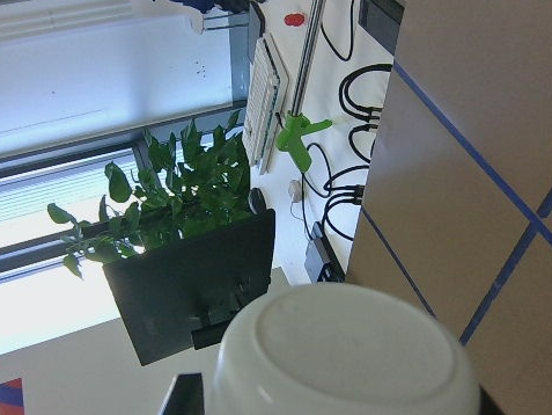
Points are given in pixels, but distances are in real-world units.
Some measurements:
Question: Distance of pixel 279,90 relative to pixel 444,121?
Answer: Approximately 65.6 centimeters

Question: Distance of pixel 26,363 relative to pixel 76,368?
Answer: Approximately 24.9 centimeters

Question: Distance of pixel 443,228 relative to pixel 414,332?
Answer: Approximately 48.2 centimeters

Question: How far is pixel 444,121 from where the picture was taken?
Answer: Approximately 52.7 centimeters

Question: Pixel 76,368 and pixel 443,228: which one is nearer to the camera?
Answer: Pixel 443,228

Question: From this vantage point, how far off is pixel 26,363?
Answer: Approximately 253.3 centimeters

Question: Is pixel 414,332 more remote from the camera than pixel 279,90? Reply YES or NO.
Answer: NO

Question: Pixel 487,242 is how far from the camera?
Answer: Approximately 51.7 centimeters

